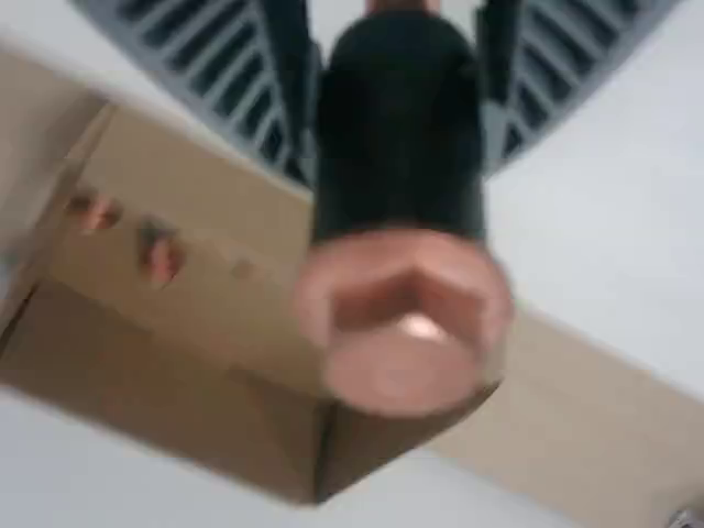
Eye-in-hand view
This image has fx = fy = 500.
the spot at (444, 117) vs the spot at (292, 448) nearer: spot at (444, 117)
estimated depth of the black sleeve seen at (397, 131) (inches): 2.9
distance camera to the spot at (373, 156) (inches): 2.9
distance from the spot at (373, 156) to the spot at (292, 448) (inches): 11.2
